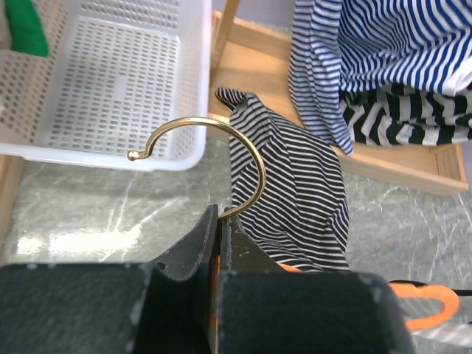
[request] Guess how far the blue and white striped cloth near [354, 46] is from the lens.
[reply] I'd say 41.2 centimeters.
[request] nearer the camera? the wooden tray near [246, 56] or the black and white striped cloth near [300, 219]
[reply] The black and white striped cloth, by the look of it.
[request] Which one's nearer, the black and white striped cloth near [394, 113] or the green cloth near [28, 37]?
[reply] The green cloth is closer.
